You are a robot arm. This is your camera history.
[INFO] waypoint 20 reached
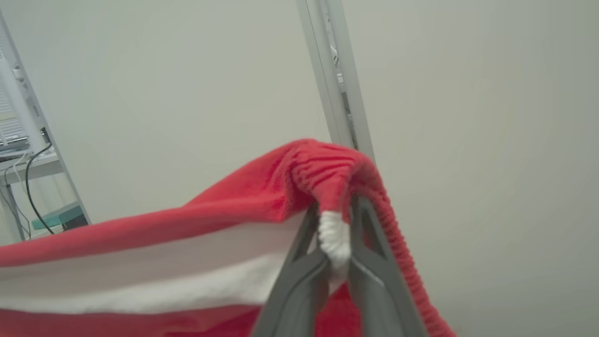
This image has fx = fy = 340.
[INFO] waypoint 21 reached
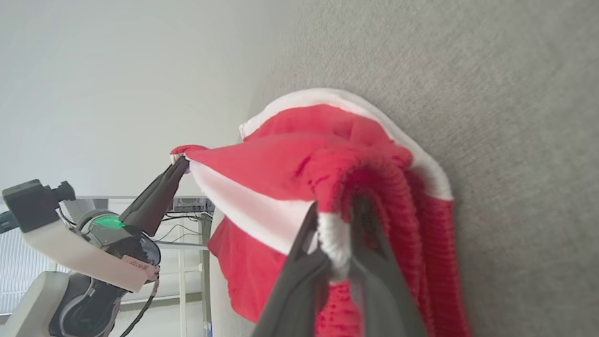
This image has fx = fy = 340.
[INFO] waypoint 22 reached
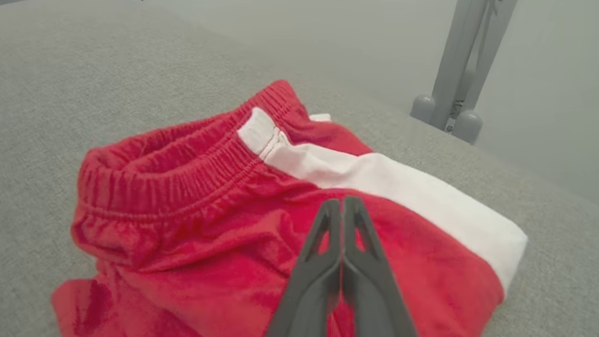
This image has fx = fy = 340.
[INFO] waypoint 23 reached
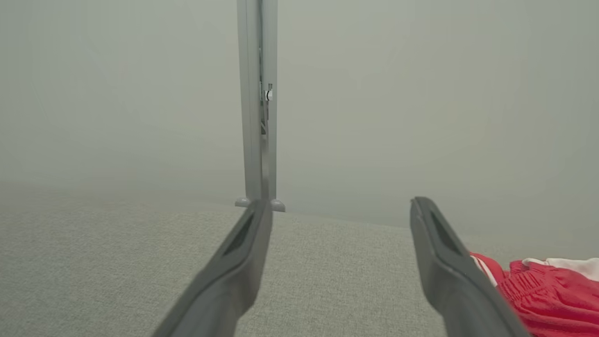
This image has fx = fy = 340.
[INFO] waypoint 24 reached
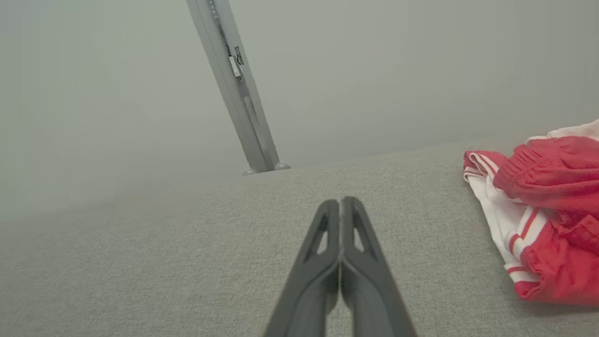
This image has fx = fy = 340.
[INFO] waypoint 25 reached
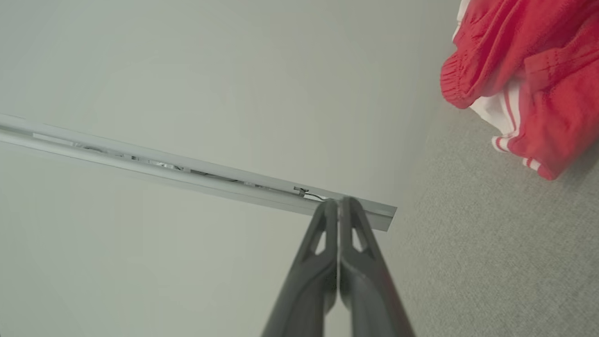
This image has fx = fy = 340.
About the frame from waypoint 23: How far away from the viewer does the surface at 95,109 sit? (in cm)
82.6 cm

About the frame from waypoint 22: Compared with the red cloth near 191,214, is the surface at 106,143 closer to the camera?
No

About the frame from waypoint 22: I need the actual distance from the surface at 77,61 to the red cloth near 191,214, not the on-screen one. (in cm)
27.4 cm

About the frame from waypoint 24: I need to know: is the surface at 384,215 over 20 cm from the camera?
Yes

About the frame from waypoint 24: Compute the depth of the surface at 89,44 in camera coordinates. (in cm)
73.6 cm

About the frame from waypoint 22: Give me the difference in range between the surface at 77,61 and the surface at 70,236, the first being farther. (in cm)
15.4 cm

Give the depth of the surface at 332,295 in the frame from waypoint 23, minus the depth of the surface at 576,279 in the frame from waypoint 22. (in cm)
15.6 cm

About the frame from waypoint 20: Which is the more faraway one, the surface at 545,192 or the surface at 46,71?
The surface at 46,71

